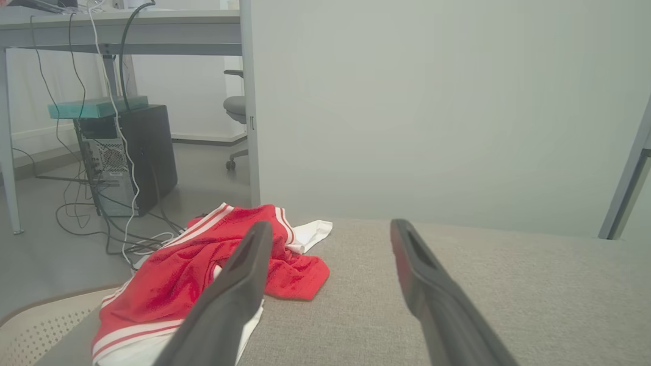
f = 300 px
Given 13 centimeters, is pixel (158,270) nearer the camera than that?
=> no
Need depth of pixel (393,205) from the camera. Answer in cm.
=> 83.9 centimeters
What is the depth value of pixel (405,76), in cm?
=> 73.9 centimeters
